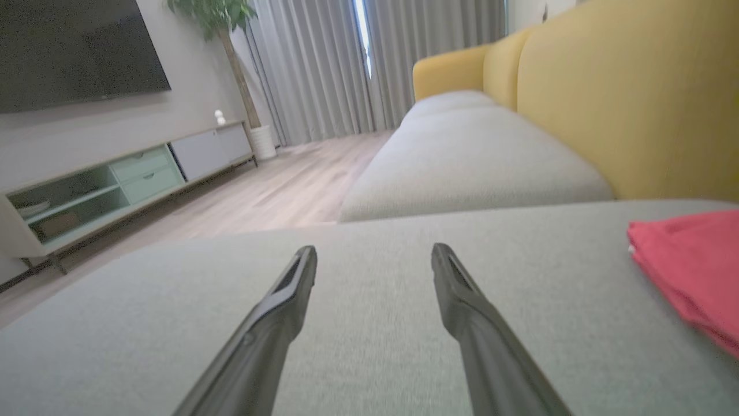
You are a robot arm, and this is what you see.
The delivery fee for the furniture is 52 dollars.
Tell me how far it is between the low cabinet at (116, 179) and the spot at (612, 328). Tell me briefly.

Close to 239.9 cm.

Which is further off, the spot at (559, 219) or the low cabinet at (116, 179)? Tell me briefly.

the low cabinet at (116, 179)

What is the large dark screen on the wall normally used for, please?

It is normally used for watching programmes and films.

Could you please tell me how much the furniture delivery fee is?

The furniture delivery fee is 52 dollars.

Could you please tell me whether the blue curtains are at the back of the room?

They're at the back, but grey.

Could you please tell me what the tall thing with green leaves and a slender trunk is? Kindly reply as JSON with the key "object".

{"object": "potted plant"}

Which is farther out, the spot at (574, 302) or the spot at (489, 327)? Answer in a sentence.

That's the spot at (574, 302).

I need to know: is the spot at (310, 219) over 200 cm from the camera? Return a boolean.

False

